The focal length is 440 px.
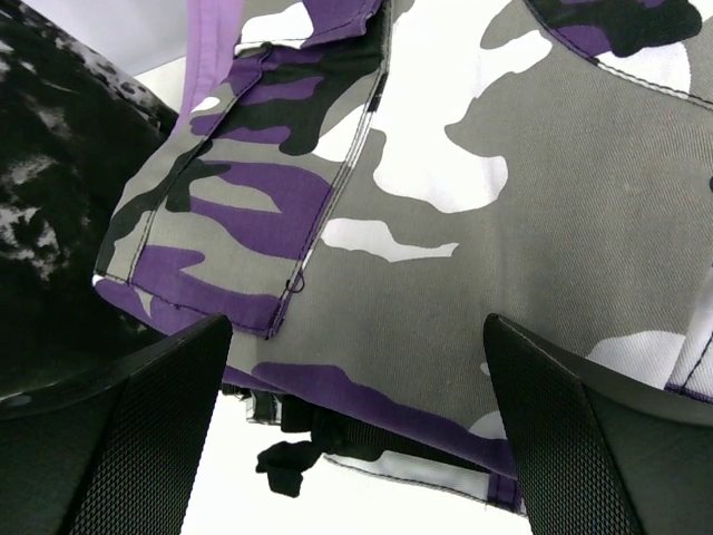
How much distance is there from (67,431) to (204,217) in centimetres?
14.7

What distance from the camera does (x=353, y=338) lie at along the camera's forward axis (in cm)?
17.1

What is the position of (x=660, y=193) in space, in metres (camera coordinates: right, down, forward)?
(0.085, -0.022, 0.123)

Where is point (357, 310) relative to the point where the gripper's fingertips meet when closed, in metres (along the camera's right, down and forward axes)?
(-0.001, -0.001, 0.025)

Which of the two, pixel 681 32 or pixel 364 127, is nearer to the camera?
pixel 681 32

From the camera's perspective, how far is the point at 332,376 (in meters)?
0.17

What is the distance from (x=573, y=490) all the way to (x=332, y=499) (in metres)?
0.15

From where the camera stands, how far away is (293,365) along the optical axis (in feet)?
0.57

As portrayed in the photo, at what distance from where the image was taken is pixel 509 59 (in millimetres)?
173

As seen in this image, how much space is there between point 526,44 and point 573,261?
3.76 inches

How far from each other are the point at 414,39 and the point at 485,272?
126 millimetres

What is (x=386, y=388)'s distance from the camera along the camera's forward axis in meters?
0.16

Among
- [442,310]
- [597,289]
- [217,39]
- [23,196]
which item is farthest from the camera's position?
[217,39]

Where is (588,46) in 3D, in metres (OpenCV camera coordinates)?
(0.079, -0.078, 0.149)

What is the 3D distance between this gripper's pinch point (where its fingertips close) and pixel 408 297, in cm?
2.9

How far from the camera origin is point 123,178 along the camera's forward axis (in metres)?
0.25

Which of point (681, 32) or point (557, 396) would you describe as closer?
point (557, 396)

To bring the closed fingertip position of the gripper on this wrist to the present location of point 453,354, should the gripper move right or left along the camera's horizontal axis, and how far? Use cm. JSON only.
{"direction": "right", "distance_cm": 3.3}

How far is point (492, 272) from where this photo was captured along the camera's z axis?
14.7 centimetres

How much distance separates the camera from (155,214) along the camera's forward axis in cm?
20.9

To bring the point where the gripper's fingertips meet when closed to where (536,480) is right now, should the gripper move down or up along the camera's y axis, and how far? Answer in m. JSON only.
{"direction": "down", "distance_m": 0.035}

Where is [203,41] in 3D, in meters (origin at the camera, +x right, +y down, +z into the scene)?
(-0.109, -0.157, 0.297)

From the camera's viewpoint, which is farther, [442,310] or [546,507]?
[442,310]

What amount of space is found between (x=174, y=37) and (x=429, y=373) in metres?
0.49

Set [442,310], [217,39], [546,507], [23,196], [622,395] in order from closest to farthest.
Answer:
1. [622,395]
2. [546,507]
3. [442,310]
4. [23,196]
5. [217,39]

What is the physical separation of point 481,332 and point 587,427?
68mm

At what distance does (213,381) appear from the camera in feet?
0.44
